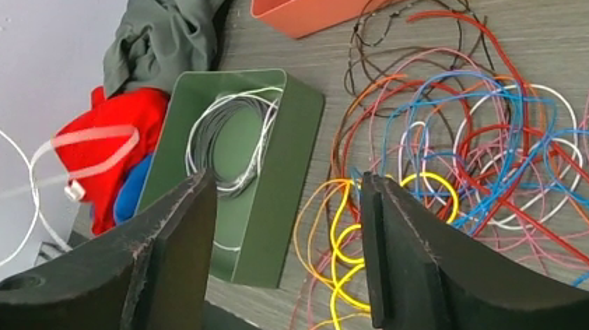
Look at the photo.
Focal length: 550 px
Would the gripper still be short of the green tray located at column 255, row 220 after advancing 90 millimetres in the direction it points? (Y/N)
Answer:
Y
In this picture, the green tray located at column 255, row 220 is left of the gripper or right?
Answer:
left
